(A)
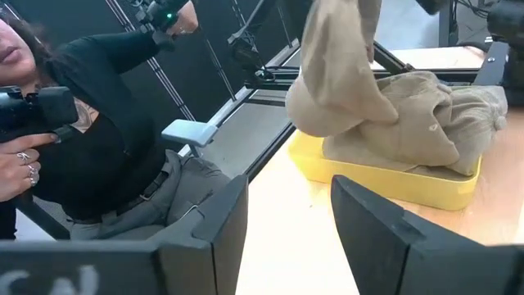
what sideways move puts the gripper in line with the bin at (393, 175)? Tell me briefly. 16.1 centimetres right to line up with the bin at (393, 175).
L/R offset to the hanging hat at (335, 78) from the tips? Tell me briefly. Looks like 6.7 centimetres right.
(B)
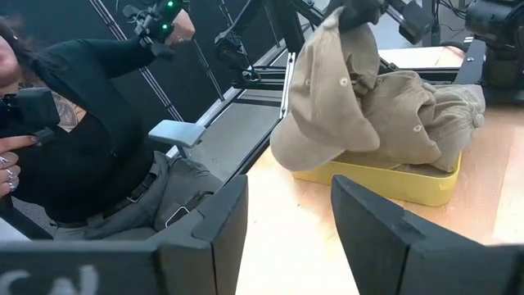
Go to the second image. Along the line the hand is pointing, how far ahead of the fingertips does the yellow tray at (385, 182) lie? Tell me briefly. Approximately 22.0 centimetres.
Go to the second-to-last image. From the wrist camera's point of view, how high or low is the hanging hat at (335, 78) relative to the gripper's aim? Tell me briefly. Jog 2.4 centimetres up.
